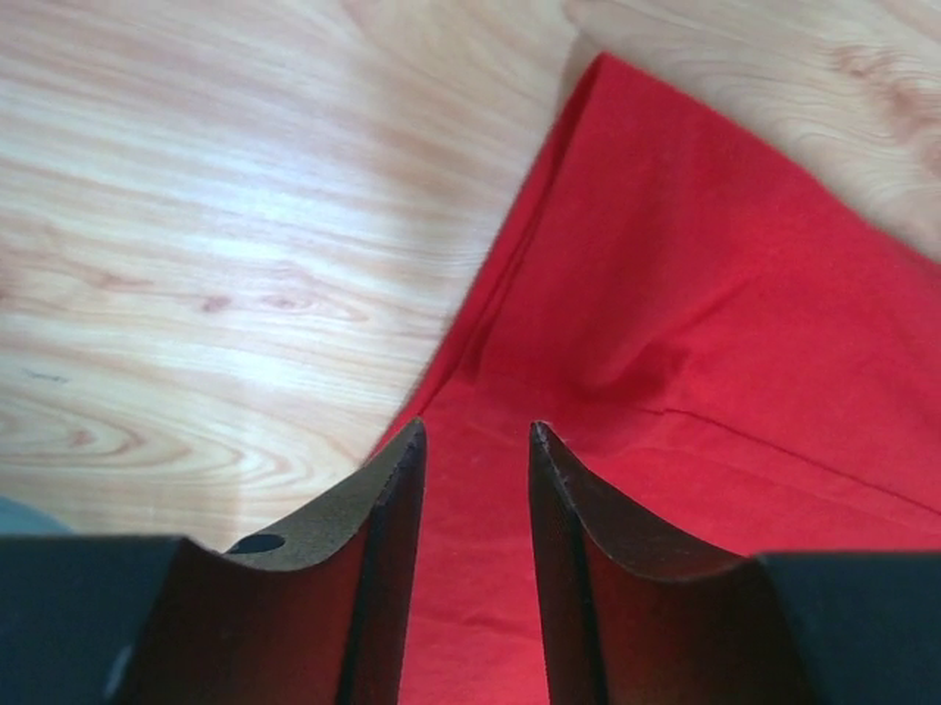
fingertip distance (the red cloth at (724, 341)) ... 117 millimetres
